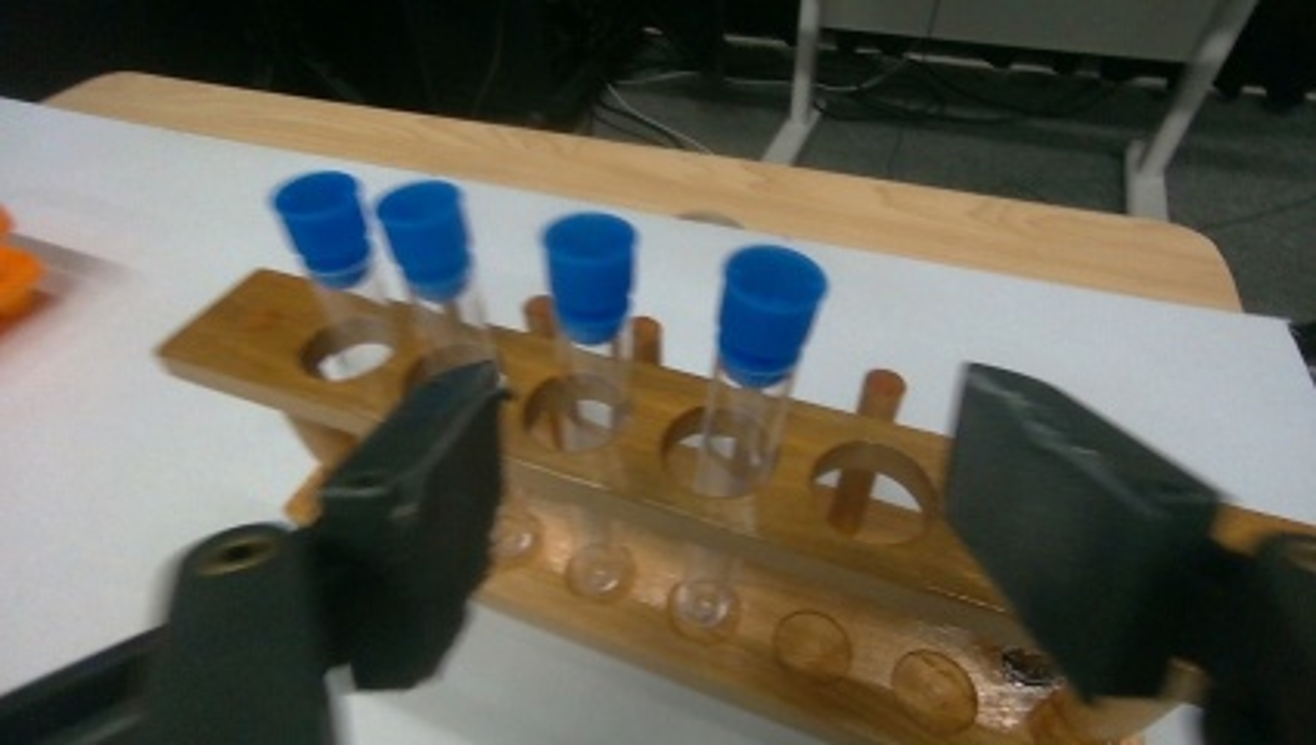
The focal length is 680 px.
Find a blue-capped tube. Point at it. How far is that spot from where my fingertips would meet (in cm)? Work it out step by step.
Where the fingertips would meet: pixel (709, 423), depth: about 11.2 cm
Blue-capped tube: pixel (423, 209), depth: about 12.2 cm
Forward = object depth - fingertip depth = 12.2 - 11.2 = 1.0 cm
Right of the fingertips: about -5.1 cm
Down from the fingertips: about -3.8 cm
Straight-line distance = sqrt(forward^2 + right^2 + down^2) = sqrt(1.0^2 + (-5.1)^2 + (-3.8)^2) = 6.4 cm
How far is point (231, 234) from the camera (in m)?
0.35
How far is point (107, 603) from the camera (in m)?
0.21
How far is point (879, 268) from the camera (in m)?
0.30
